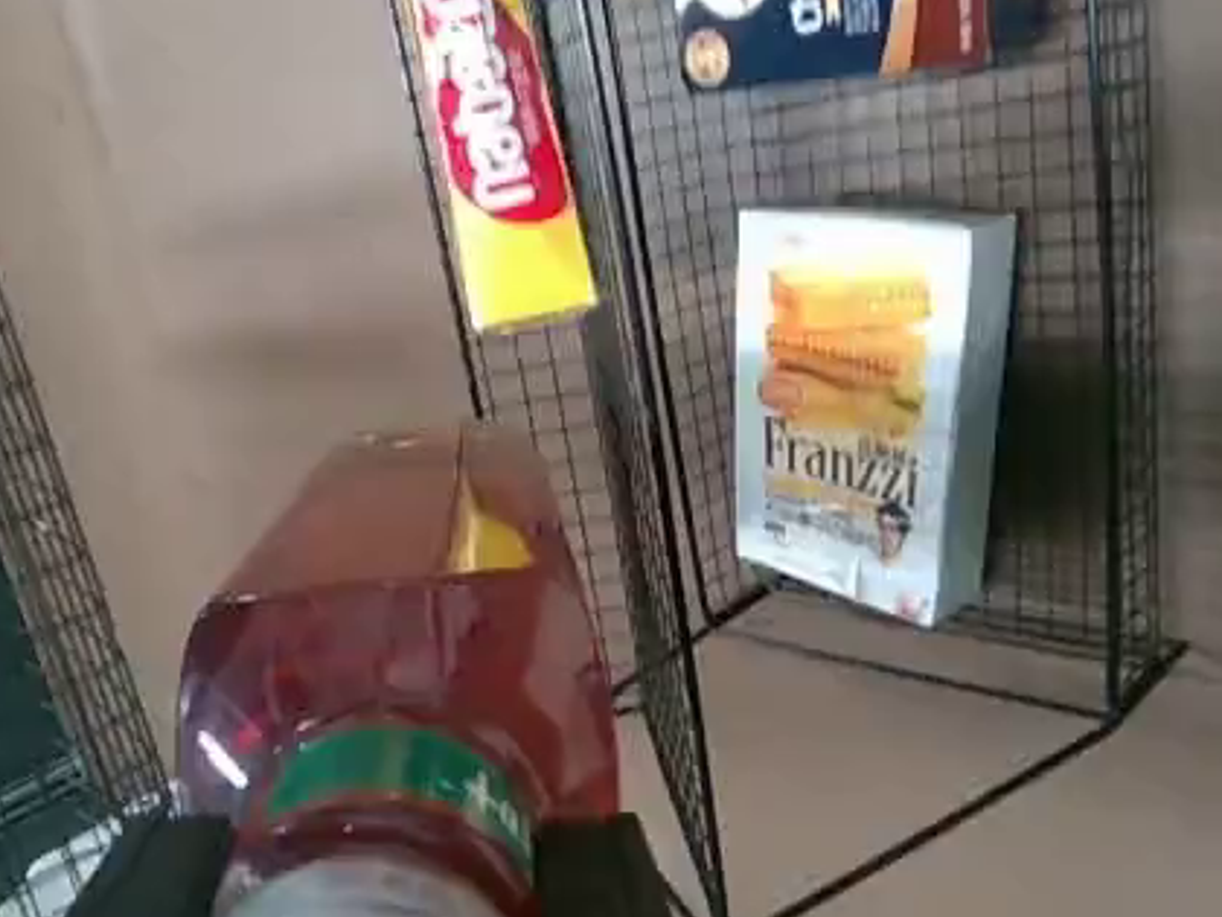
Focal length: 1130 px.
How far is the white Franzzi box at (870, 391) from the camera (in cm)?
45.8
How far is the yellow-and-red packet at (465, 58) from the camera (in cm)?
29.8
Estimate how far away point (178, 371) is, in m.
1.001
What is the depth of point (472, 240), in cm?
30.8
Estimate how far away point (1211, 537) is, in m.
0.402
